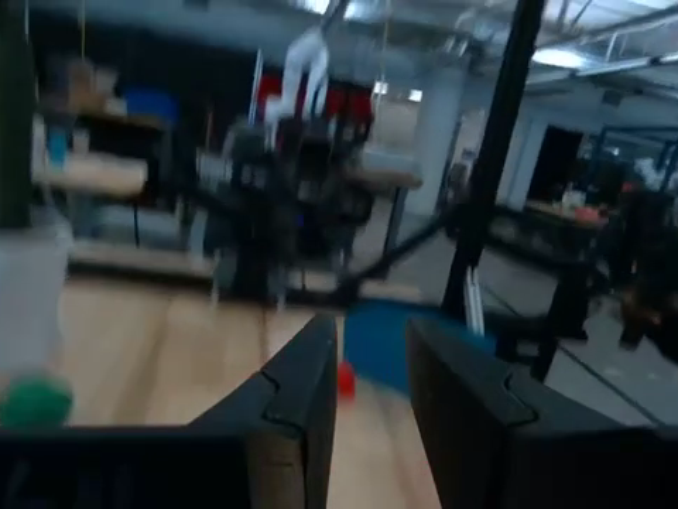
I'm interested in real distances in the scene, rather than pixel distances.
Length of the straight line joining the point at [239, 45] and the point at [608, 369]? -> 377 cm.
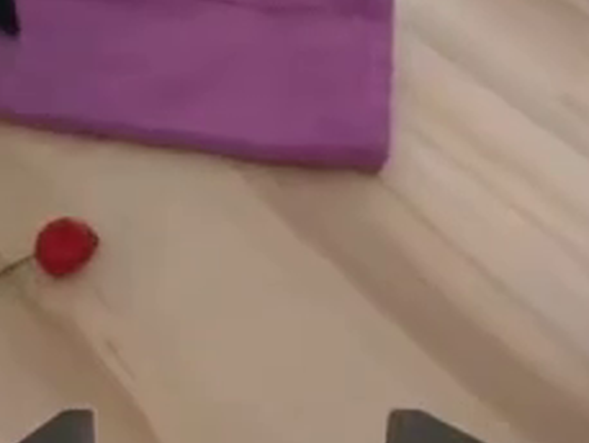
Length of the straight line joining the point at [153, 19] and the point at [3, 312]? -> 18 cm.
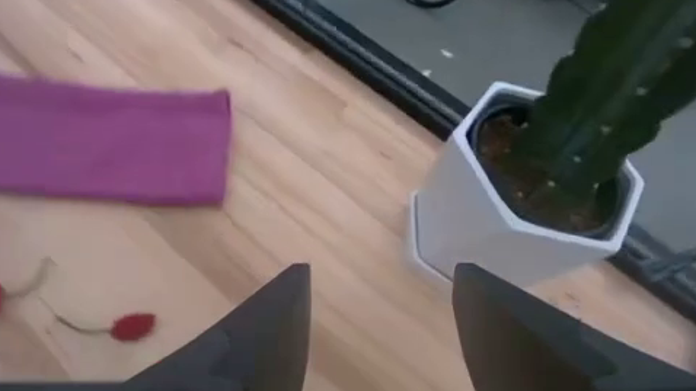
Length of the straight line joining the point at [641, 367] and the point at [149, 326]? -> 34 cm.
